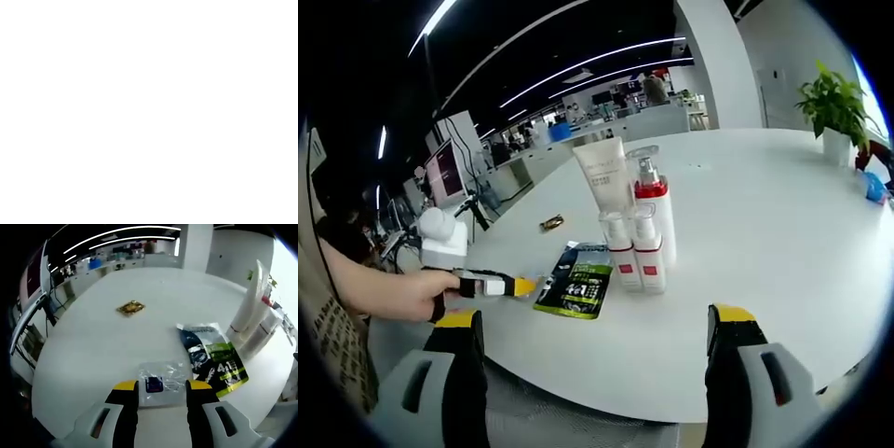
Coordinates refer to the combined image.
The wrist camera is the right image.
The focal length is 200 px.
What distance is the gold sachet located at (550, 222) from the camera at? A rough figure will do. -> around 51 centimetres
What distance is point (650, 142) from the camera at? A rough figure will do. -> around 93 centimetres
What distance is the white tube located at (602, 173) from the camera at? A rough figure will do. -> around 23 centimetres
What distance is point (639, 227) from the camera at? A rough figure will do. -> around 19 centimetres
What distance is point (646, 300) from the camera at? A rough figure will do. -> around 23 centimetres
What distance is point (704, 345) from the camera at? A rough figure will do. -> around 15 centimetres
